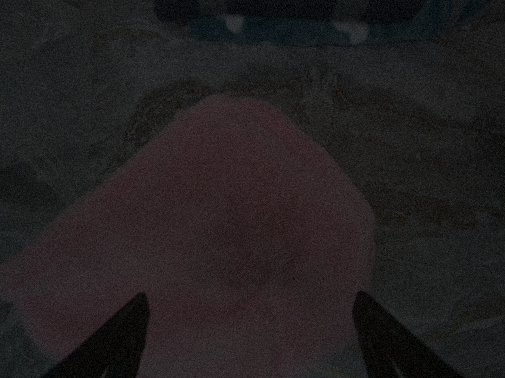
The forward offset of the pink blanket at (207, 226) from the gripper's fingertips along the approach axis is 7.1 cm.
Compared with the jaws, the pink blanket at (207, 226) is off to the left.
